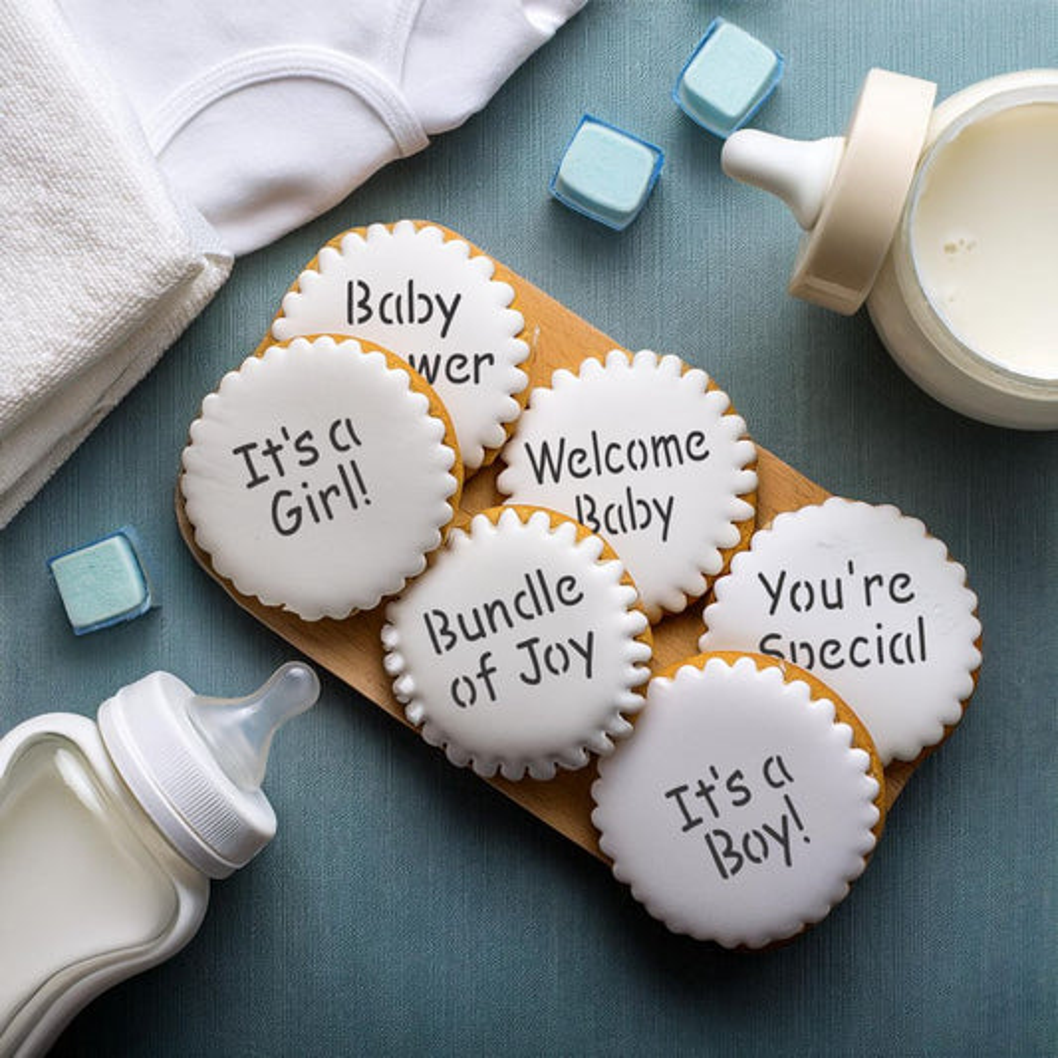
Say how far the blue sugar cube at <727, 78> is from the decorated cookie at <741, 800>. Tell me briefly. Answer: The distance is about 17.5cm.
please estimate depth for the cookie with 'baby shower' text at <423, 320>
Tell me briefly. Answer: Roughly 42.5cm from the viewpoint.
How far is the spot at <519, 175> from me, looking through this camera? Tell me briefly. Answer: Depth: 44.9cm.
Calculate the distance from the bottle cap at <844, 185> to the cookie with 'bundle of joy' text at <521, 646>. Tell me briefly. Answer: I get 12.8cm.
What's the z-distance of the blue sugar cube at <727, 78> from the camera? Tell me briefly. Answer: Close to 43.5cm.
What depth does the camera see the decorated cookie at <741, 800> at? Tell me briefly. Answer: Roughly 41.6cm.
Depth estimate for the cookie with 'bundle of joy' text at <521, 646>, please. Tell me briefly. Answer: 41.7cm.
